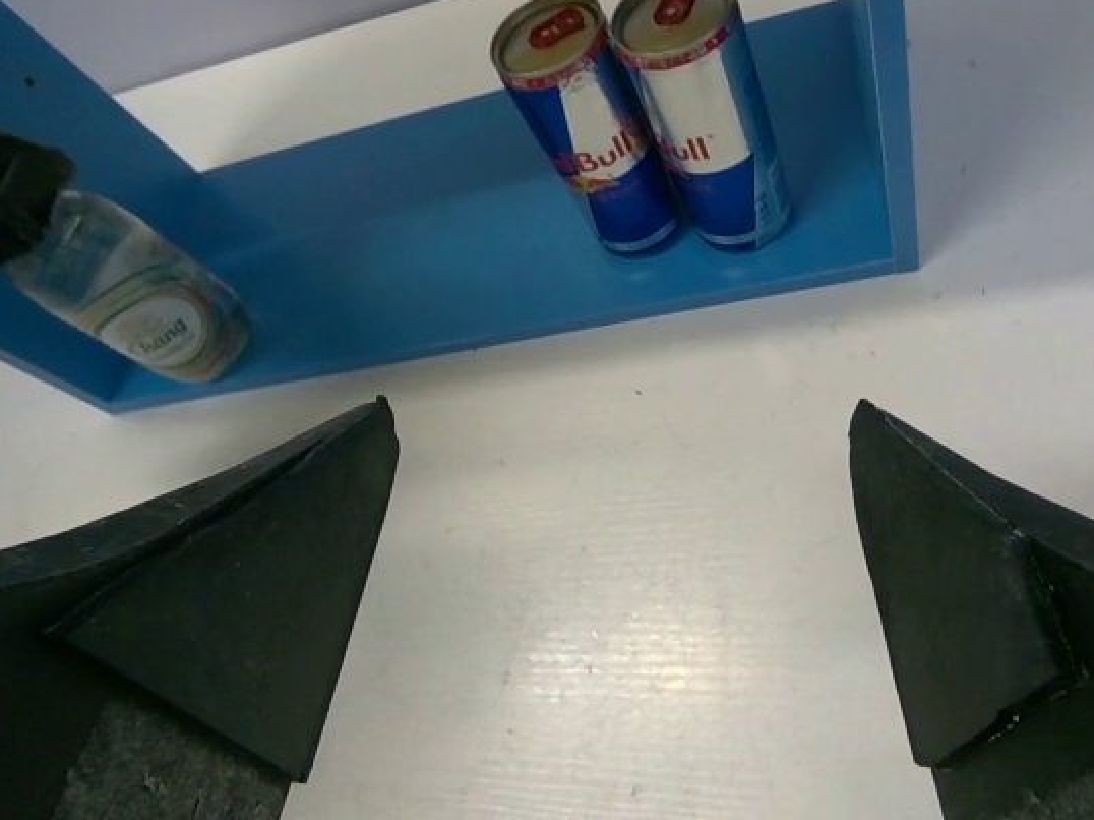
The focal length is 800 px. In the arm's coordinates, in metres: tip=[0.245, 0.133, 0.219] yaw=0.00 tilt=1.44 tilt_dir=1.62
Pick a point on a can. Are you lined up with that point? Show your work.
Can: at (678, 25)
Going straight down, the gripper lands at: (814, 641)
Error right in the picture: about -0.007 m
Error up in the picture: about 0.199 m
Picture right, in the arm's axes = (cos(yaw), sin(yaw)) = (cos(0.00), sin(0.00)) = (1.000, 0.000)
Picture up, in the arm's axes = (-sin(yaw), cos(yaw)) = (0.000, 1.000)
Move = error right * picture right + error up * picture up = -0.007 * (1.000, 0.000) + 0.199 * (0.000, 1.000) = (-0.007, 0.199) m
New position = tip + move = (0.245, 0.133) + (-0.007, 0.199) = (0.238, 0.332) m
Length of the move = sqrt((-0.007)^2 + 0.199^2) = 0.199 m
Lined up (within 0.02 m)? 0.199 >= 0.02, so no
